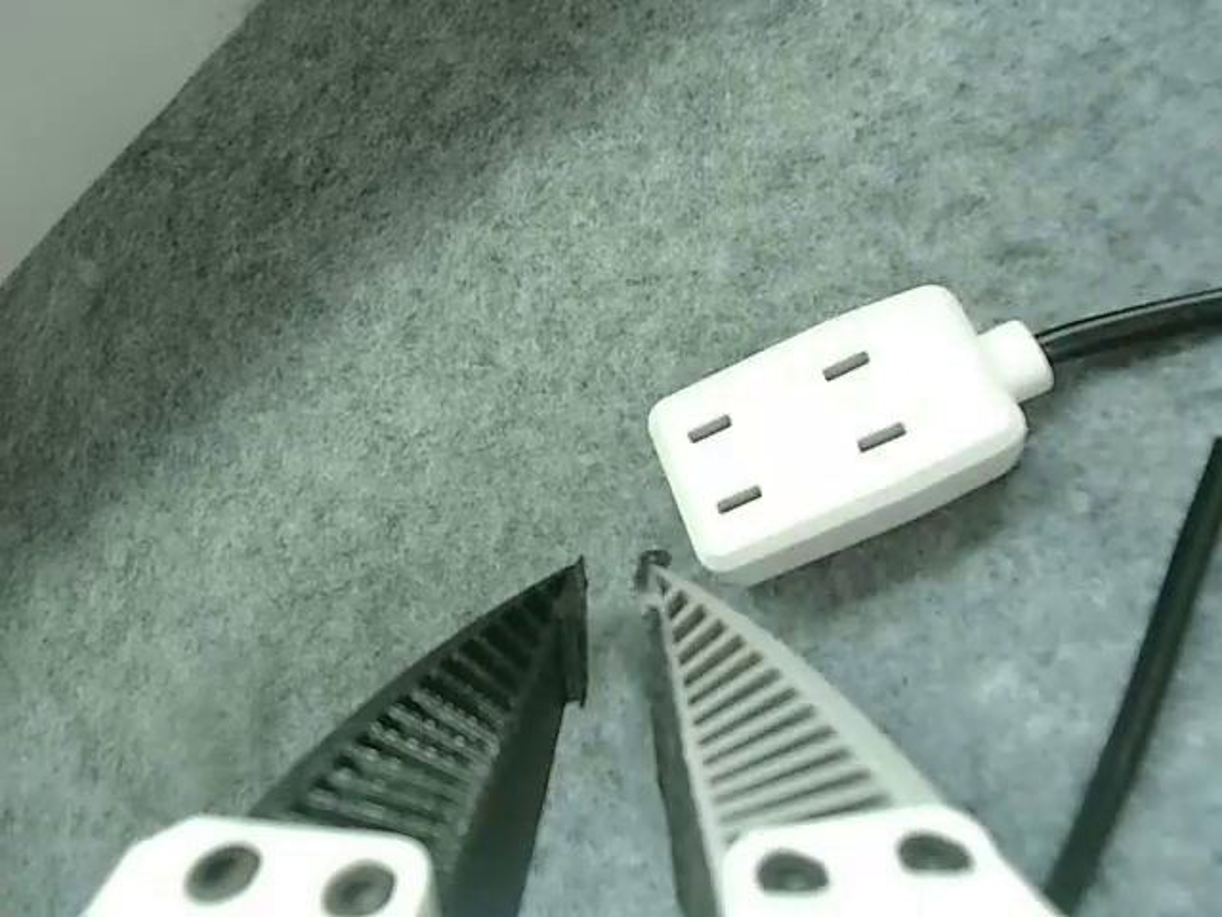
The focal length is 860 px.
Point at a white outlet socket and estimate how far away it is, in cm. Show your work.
Location: (841, 430)
Opposite edges: (675, 501), (1042, 348)
Apparent size = sqrt((1042 - 675)**2 + (501 - 348)**2) = 398 px
True size ~ 5.5 cm
Distance = focal length * true size / apparent size = 860 * 5.5 / 398 = 11.9 cm
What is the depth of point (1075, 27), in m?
0.142
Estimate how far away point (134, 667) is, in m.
0.203
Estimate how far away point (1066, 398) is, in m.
0.130
